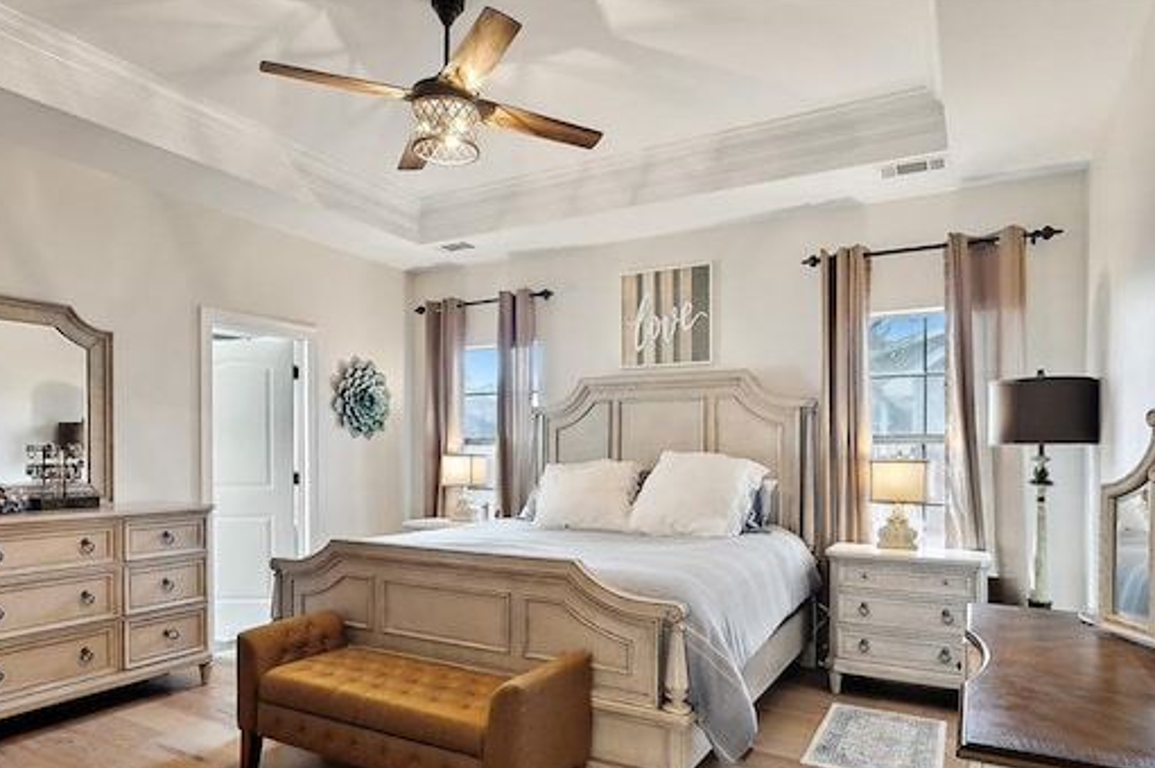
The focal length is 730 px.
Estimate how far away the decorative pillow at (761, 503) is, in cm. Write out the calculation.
Edge pixels: (767, 474), (753, 531)
True size ≈ 32.6 cm
Apparent size = √((767 − 753)² + (531 − 474)²) = 59 px
Distance = focal length × true size ÷ apparent size = 730 × 32.6 ÷ 59 = 403.4 cm
